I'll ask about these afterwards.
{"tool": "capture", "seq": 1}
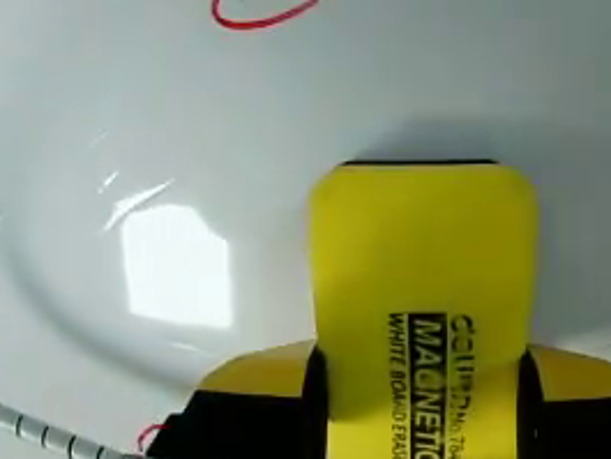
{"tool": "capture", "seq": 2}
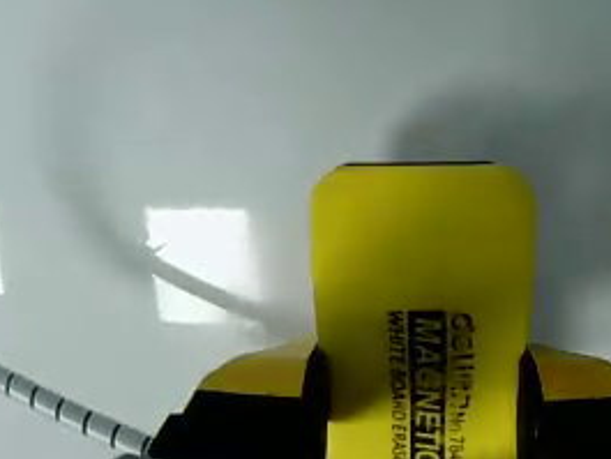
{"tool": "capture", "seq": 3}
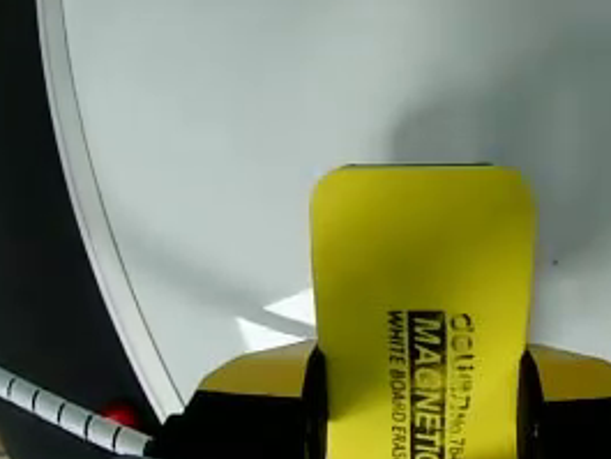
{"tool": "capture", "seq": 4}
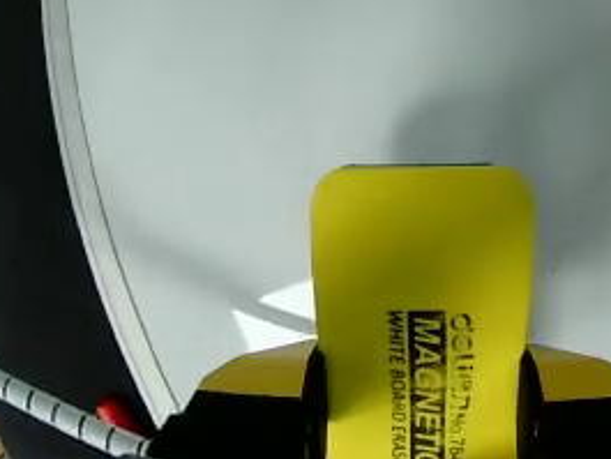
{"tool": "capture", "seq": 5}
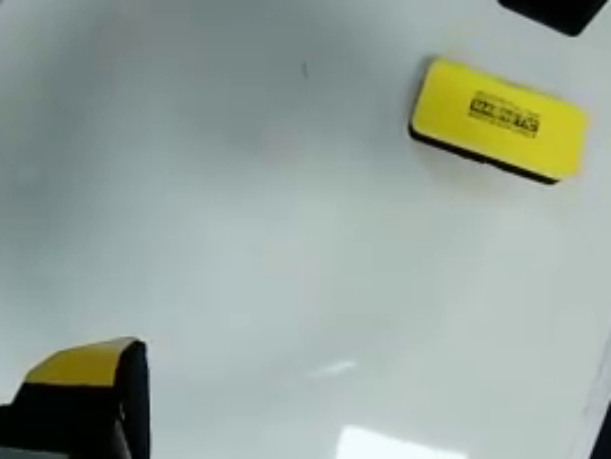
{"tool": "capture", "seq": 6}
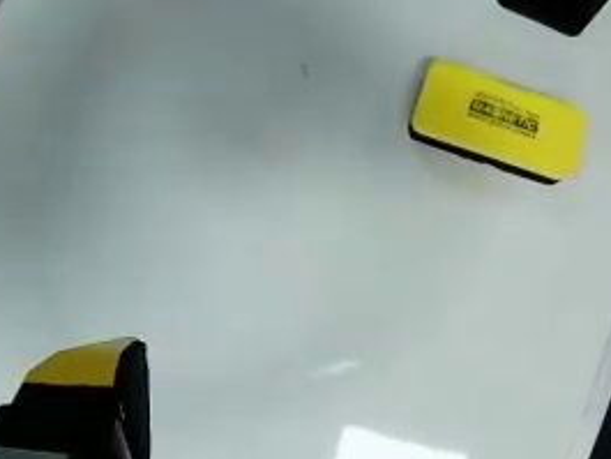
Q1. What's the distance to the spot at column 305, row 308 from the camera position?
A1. 29.7 cm

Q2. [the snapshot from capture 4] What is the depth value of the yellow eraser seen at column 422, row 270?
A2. 10.1 cm

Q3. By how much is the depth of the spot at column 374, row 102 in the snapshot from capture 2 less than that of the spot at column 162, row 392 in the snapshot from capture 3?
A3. 5.2 cm

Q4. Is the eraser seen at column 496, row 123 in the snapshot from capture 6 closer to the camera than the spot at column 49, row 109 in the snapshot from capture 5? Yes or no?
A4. yes

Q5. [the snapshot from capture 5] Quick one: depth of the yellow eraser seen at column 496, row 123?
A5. 27.3 cm

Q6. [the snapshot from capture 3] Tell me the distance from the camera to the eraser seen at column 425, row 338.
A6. 10.3 cm

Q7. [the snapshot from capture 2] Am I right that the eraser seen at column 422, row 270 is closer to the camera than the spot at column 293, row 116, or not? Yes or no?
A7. yes

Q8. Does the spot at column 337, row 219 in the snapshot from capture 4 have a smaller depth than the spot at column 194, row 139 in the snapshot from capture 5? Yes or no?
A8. yes

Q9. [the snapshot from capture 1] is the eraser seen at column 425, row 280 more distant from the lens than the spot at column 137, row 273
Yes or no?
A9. no

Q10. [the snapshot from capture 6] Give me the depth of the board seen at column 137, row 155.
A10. 32.0 cm

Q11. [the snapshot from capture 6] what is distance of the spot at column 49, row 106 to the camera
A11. 33.2 cm

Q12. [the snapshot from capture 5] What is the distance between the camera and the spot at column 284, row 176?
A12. 30.9 cm

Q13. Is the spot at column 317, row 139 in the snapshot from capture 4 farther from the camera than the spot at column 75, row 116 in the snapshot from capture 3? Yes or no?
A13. no

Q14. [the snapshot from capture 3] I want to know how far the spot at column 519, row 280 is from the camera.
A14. 9.7 cm

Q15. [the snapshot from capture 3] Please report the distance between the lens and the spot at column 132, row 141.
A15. 18.9 cm

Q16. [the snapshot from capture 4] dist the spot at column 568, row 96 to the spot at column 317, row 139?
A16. 9.0 cm

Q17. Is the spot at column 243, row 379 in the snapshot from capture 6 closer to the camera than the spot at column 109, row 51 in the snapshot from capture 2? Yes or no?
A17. no

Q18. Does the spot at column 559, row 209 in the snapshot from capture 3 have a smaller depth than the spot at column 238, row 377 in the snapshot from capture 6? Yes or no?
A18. yes

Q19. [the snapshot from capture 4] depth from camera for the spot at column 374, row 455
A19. 10.9 cm

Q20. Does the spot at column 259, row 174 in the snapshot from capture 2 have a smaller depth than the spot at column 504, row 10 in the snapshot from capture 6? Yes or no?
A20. yes

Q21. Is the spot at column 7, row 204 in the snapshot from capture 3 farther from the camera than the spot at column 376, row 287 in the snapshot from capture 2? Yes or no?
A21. yes

